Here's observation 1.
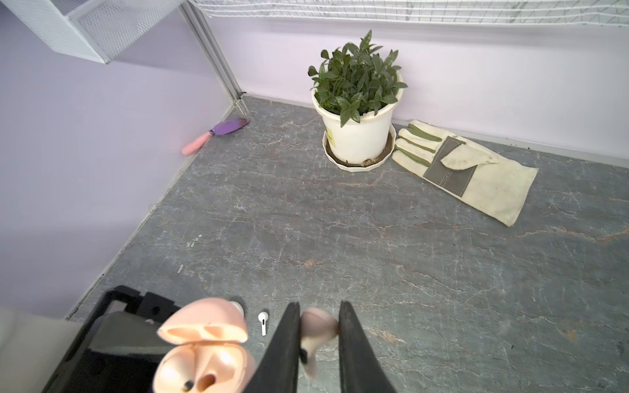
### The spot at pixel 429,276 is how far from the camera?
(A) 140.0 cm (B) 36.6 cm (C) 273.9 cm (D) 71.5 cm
(B)

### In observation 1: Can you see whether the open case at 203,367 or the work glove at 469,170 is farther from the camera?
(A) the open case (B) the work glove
(B)

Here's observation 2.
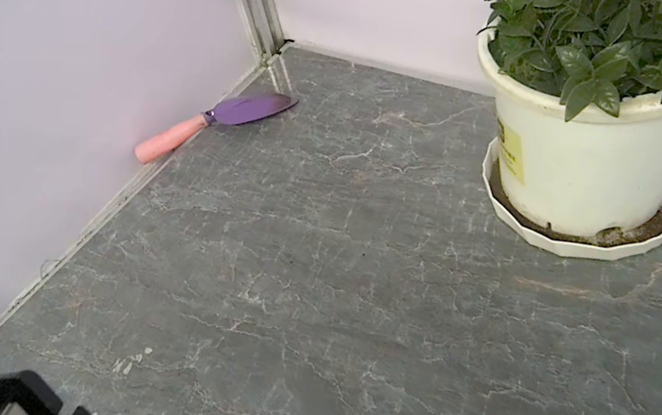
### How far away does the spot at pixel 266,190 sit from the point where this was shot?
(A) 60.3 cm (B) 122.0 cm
(A)

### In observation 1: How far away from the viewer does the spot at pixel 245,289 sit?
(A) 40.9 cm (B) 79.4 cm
(A)

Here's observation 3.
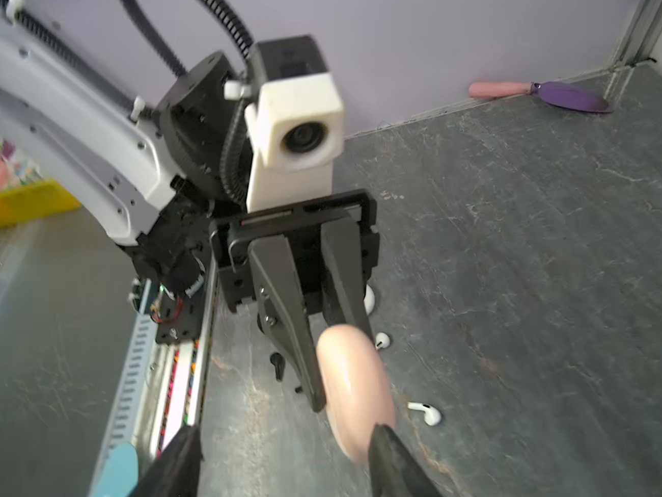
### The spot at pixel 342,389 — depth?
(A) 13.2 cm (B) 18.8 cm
(A)

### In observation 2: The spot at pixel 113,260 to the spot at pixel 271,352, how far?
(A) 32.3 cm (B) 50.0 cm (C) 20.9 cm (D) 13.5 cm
(C)

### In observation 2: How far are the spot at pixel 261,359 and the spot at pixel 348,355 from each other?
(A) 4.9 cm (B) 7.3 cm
(B)

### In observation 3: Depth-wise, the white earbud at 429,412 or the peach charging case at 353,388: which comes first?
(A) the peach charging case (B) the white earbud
(A)

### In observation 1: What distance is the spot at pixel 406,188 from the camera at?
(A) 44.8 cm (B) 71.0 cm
(A)

